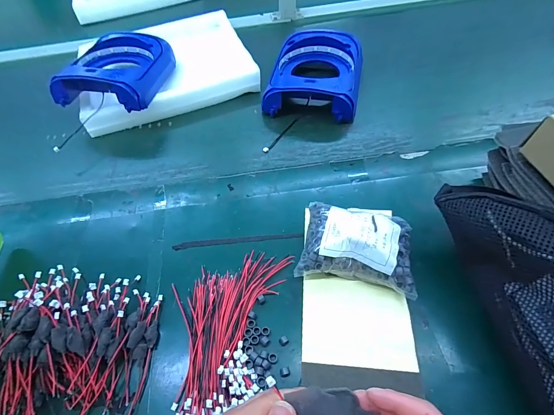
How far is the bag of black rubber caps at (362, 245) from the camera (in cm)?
36.3
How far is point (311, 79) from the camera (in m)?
0.535
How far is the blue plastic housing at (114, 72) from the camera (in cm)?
56.1
